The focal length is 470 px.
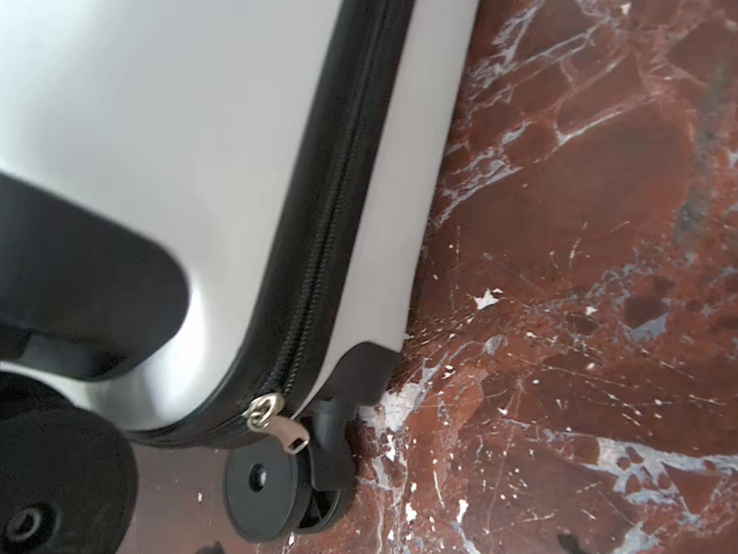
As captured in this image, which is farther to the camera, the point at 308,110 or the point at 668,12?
the point at 668,12

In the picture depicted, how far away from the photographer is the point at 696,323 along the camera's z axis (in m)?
0.197

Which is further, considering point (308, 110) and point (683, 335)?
point (683, 335)

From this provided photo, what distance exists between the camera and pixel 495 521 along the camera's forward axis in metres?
0.214

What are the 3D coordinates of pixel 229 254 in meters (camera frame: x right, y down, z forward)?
(-0.043, -0.006, 0.149)

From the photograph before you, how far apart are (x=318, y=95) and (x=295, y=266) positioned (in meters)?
0.058

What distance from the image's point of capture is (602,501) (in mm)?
194

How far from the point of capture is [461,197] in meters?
0.275

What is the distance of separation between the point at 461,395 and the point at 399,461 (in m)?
0.048

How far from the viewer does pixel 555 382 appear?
0.219 metres

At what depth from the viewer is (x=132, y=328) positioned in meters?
0.131

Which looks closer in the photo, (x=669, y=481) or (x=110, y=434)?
(x=110, y=434)

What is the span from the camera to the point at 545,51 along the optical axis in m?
0.275

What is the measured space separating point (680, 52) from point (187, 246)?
0.249 m

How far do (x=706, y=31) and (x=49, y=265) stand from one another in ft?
0.953

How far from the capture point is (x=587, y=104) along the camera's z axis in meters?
0.251

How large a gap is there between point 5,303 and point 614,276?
0.228m

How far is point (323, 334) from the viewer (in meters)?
0.183

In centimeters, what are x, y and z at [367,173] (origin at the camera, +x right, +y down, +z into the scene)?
(0.0, -4.0, 20.0)

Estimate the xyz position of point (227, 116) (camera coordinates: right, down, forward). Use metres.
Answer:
(-0.042, -0.045, 0.145)

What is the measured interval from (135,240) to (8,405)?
4.8 centimetres

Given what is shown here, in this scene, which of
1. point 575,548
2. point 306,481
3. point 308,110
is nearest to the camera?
point 308,110

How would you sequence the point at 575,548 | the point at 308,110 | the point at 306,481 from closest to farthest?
the point at 308,110, the point at 575,548, the point at 306,481
